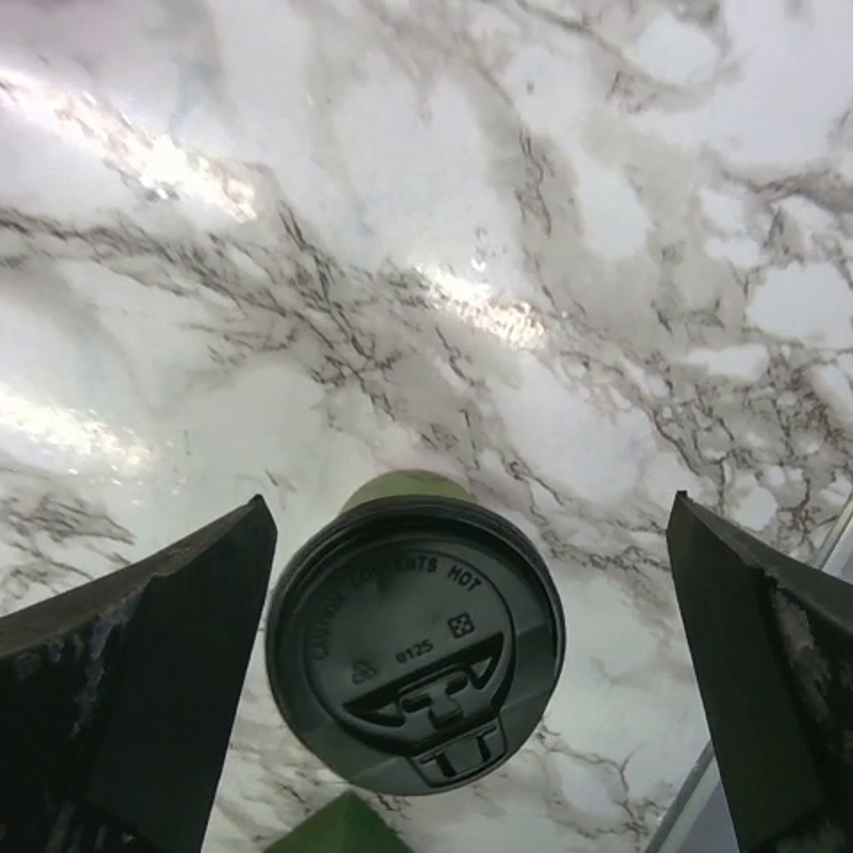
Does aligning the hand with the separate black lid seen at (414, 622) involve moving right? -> nope
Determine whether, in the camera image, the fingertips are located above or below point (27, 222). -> below
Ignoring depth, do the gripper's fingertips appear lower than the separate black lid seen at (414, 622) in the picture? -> nope
